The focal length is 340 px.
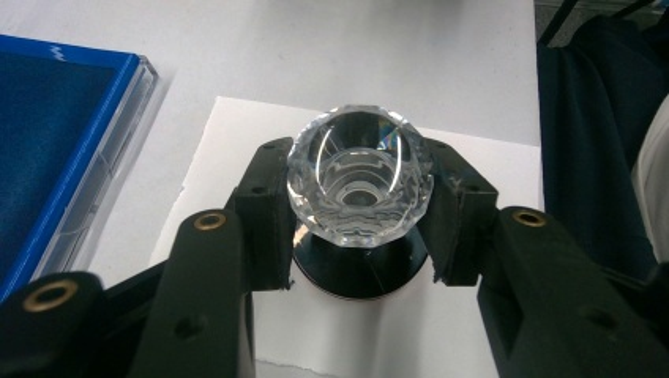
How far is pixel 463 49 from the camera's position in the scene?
16.9 centimetres

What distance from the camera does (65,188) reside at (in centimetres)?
13.3

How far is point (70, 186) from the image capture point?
13.4 centimetres

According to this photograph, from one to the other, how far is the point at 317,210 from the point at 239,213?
0.058ft

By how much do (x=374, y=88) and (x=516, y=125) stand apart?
6.6 cm

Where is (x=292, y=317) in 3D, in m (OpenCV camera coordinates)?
(-0.016, 0.048, 0.127)

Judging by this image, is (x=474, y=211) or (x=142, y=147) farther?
(x=142, y=147)

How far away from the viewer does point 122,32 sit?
0.182 m

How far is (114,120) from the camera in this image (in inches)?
5.78

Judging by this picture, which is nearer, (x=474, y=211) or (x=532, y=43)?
(x=474, y=211)

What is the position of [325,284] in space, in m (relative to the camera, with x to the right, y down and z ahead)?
(-0.003, 0.030, 0.108)

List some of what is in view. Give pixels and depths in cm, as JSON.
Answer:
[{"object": "white paper sheet", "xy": [239, 133], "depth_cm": 15.7}]

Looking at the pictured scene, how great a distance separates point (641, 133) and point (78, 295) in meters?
0.289

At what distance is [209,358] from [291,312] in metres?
0.087

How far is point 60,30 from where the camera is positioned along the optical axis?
7.24 inches

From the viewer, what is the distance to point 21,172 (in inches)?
5.38

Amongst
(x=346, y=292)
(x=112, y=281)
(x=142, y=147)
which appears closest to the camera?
(x=346, y=292)

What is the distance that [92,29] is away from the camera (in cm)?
18.4
